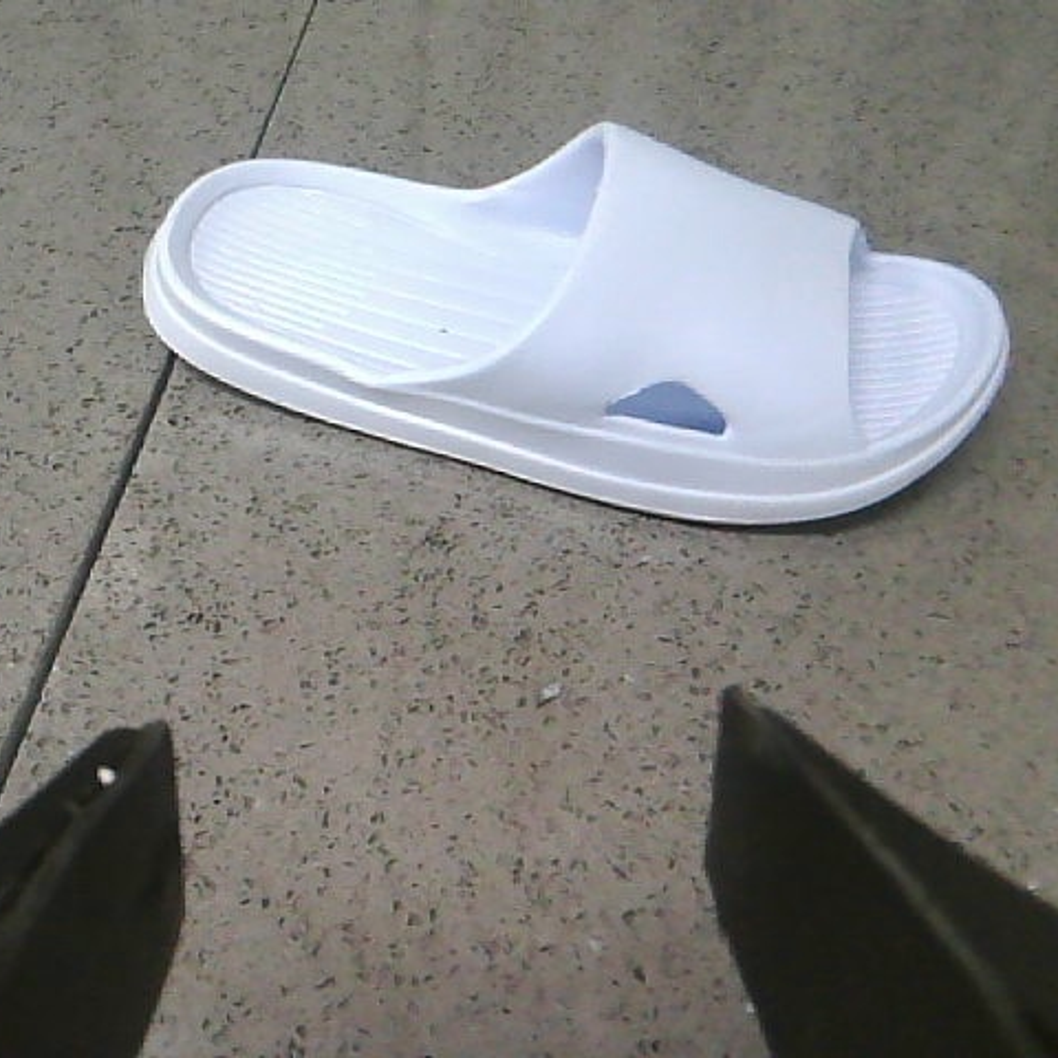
Input: Work out how long the slipper at (x=624, y=325) is.
Output: 9.0 inches
Input: More than 9 inches wide: is that true of the slipper at (x=624, y=325)?
Output: no
Input: What is the distance between the camera and the slipper at (x=624, y=325)?
Output: 10.7 inches
